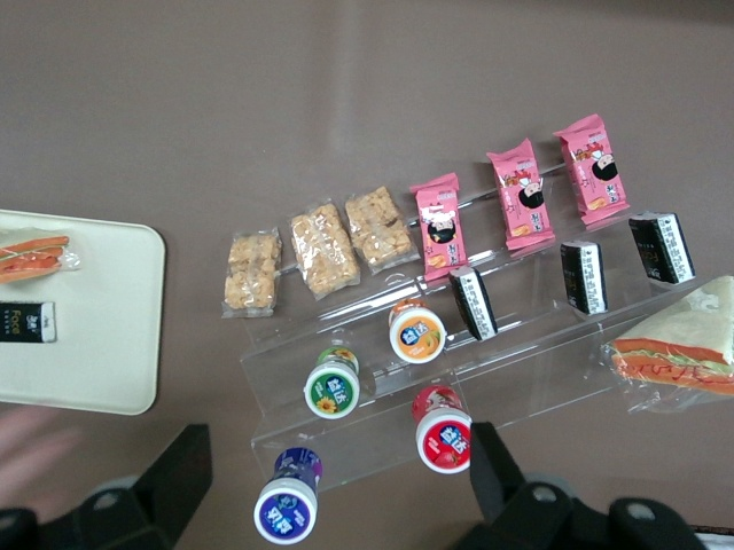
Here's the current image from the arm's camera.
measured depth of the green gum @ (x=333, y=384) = 17 in
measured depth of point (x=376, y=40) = 23 in
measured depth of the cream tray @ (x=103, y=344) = 24 in
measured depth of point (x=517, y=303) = 24 in
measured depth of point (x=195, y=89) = 23 in
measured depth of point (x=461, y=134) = 23 in
